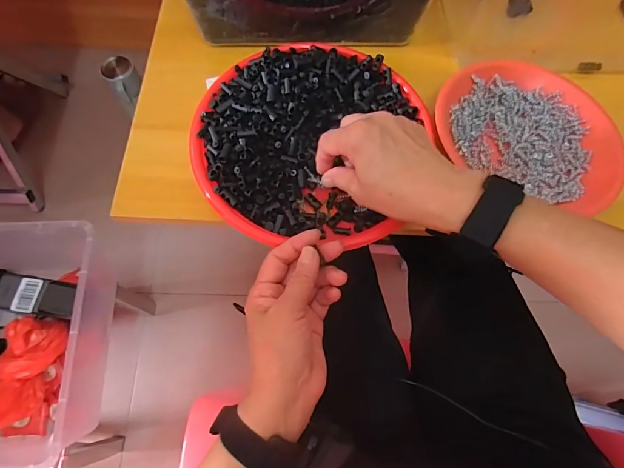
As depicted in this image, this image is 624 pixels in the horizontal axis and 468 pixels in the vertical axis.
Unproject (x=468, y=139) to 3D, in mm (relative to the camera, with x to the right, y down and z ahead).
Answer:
(163, -98, 402)

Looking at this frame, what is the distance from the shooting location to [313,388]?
28.5cm

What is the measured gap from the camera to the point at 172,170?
1.343 ft

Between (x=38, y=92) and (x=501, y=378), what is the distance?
123.5cm

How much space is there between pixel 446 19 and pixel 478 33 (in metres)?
0.044

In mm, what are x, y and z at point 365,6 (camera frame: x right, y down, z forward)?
(57, -244, 414)

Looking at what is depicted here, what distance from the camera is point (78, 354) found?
491 millimetres

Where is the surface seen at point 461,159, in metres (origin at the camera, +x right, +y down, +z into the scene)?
(0.153, -0.076, 0.395)

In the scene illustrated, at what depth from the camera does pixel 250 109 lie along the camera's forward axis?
1.257 feet

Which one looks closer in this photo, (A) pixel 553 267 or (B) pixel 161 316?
(A) pixel 553 267

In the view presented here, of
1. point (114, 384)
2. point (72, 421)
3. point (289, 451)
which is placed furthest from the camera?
point (114, 384)

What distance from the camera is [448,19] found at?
0.486 metres

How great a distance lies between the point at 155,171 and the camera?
1.325ft

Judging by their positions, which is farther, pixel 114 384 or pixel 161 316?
pixel 161 316

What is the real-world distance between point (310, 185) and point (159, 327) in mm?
622

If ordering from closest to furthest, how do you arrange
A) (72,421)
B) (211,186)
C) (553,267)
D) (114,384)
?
(553,267), (211,186), (72,421), (114,384)

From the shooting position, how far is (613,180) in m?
0.379

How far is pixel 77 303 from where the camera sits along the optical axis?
490mm

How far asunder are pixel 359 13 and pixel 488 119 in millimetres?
182

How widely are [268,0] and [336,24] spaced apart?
81mm

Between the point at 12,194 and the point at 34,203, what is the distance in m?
0.045

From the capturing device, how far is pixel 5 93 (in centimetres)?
97.4

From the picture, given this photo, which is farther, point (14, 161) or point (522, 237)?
point (14, 161)
